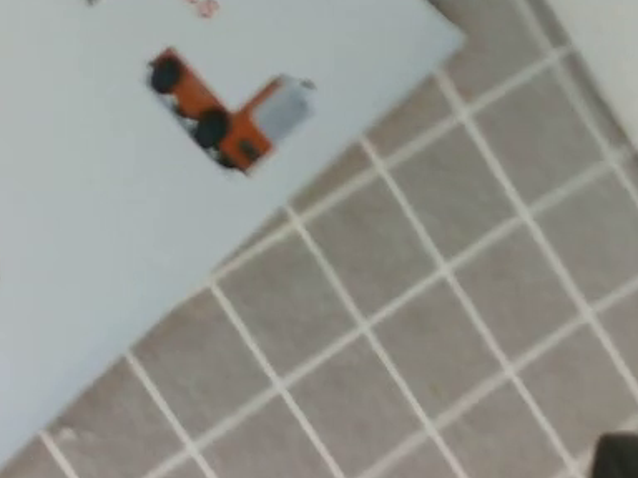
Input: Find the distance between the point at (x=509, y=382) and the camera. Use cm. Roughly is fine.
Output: 40 centimeters
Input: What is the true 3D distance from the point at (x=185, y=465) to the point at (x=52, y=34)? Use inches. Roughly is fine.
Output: 6 inches
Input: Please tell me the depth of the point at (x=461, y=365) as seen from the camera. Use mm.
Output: 397 millimeters
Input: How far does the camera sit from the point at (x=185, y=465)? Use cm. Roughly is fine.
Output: 36 centimeters
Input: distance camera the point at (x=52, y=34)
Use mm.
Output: 354 millimeters
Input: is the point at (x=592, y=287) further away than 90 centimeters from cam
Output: nope
